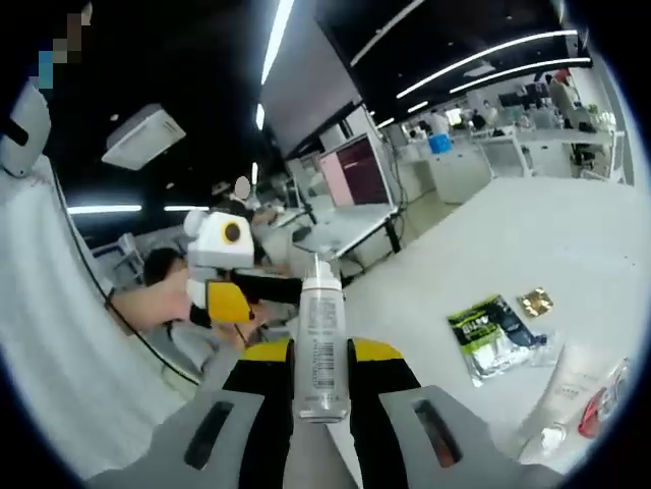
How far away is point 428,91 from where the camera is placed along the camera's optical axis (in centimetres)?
368.3

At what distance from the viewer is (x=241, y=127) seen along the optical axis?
3.305m

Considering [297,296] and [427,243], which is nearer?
[297,296]

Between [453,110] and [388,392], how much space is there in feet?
17.979

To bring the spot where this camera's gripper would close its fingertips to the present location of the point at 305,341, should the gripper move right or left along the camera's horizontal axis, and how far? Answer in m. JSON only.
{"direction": "left", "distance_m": 0.020}

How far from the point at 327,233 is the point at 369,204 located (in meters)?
0.174

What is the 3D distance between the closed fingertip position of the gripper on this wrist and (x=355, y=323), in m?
0.357

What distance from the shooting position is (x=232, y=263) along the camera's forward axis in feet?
0.772

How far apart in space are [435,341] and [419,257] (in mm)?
313

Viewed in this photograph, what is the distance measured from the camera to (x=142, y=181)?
115.82 inches

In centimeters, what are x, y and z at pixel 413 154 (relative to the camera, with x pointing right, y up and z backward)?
(143.6, 143.3, -295.2)

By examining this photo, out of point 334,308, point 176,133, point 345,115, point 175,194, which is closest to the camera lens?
point 334,308

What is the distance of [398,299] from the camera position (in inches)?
18.27

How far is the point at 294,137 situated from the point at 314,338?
792 millimetres

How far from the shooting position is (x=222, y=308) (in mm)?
149

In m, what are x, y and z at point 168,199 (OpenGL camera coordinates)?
(-3.820, 1.168, -4.318)

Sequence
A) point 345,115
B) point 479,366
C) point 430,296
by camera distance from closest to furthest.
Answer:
1. point 479,366
2. point 430,296
3. point 345,115

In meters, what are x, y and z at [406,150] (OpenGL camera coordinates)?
(1.379, 1.559, -3.088)

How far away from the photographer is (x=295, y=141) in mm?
754

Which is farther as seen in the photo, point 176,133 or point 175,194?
point 175,194

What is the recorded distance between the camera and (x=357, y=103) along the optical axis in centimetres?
40.4

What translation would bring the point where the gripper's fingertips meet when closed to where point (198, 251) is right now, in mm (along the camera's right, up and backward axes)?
(-141, 50, -75)

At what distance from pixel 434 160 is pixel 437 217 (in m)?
0.785

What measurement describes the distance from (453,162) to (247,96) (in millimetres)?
2952

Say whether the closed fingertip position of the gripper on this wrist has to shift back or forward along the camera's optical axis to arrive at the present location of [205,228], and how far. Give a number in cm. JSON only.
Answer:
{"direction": "forward", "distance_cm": 8.5}

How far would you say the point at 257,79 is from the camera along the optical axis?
217.4cm
